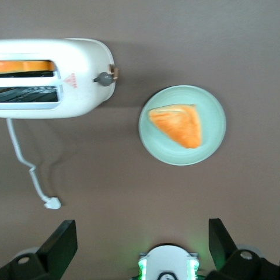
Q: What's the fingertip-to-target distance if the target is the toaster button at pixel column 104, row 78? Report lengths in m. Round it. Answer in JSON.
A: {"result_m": 0.29}
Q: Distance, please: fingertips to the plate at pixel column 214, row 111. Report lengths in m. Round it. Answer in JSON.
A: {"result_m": 0.41}
